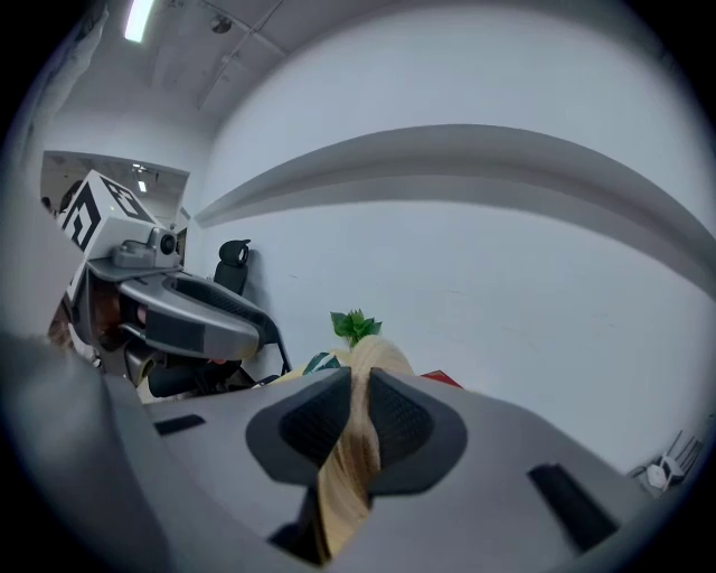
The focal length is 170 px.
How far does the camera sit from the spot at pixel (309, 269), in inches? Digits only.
30.2
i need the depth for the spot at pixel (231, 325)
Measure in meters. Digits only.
0.089
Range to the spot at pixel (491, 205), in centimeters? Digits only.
41.3
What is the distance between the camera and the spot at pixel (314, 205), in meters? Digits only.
0.740
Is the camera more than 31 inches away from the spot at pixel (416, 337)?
no
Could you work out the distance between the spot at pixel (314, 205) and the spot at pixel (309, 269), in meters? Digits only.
0.304
